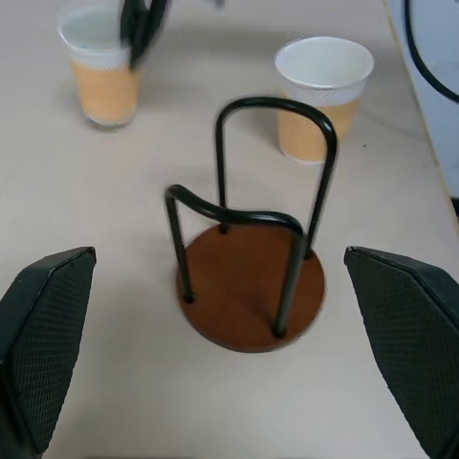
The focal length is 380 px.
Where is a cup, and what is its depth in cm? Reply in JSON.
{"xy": [88, 26], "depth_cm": 35.6}
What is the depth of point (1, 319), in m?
0.065
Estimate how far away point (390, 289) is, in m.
0.082
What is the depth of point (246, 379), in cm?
23.3
